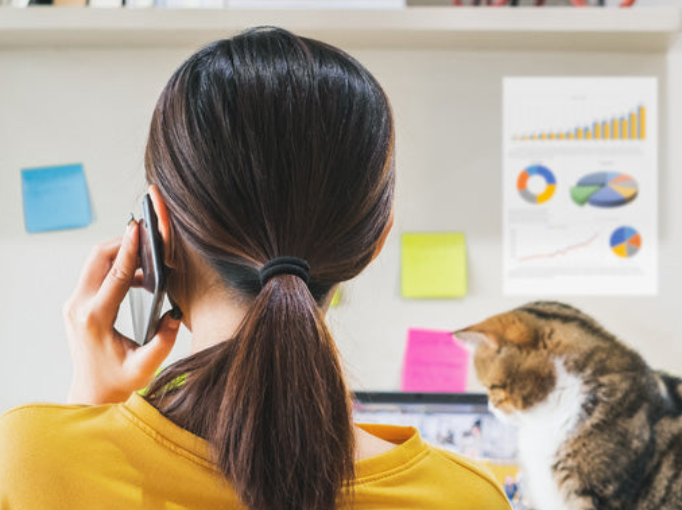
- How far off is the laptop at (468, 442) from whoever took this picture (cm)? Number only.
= 193.0
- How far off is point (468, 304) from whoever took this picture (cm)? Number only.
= 200.9
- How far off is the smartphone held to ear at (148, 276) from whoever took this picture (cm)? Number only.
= 128.4
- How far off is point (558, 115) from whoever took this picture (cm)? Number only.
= 198.5
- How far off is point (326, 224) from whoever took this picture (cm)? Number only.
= 124.4
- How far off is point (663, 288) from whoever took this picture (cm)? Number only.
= 199.8
